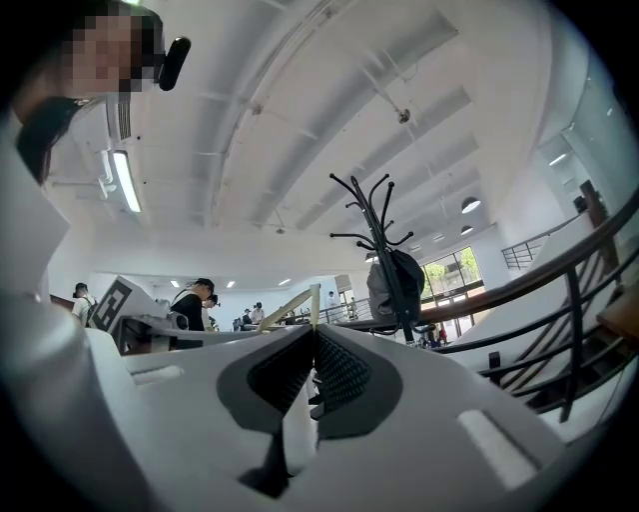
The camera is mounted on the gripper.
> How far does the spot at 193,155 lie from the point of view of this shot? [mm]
Roughly 1703 mm.
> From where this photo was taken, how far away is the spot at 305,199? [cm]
Roughly 365.4 cm from the viewpoint.
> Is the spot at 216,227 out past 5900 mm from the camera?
No.
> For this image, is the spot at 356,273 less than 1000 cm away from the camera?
Yes.
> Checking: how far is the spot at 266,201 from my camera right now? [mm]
3355 mm or so.
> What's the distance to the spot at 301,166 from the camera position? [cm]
Roughly 264.7 cm from the viewpoint.
